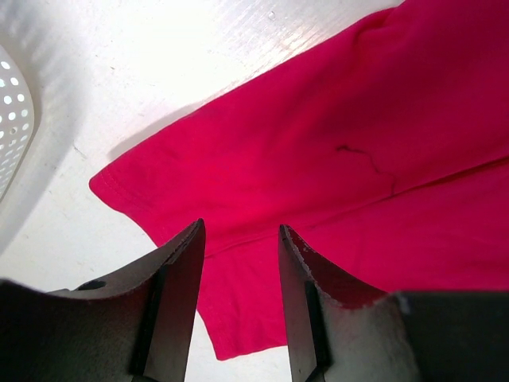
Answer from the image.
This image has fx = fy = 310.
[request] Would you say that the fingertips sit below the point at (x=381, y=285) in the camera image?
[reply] no
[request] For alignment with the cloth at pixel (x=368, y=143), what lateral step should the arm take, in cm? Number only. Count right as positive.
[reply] 7.5
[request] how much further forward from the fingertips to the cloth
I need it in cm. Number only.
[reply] 6.3
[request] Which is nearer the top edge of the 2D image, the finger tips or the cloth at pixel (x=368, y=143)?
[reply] the cloth at pixel (x=368, y=143)
